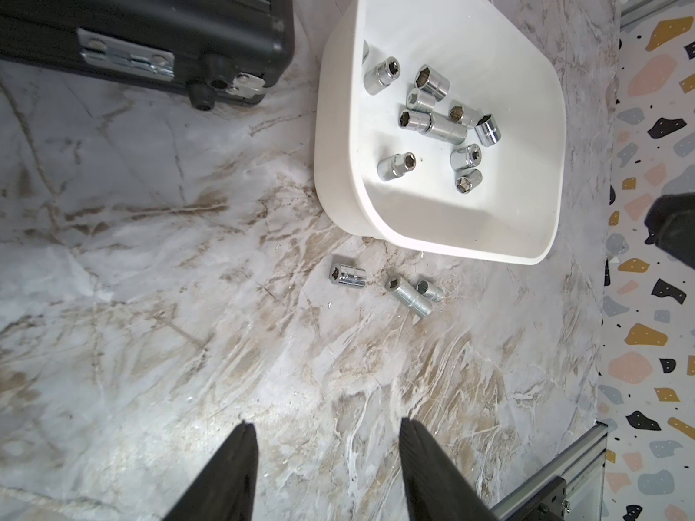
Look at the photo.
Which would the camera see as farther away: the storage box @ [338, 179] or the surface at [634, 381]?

The surface at [634, 381] is further away.

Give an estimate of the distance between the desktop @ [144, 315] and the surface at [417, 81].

Roughly 26.3 cm.

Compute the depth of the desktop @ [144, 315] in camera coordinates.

Roughly 15.4 cm from the viewpoint.

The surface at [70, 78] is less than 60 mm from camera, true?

No.

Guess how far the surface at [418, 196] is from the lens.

Depth: 27.0 cm.

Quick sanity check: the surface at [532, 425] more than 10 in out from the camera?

Yes.

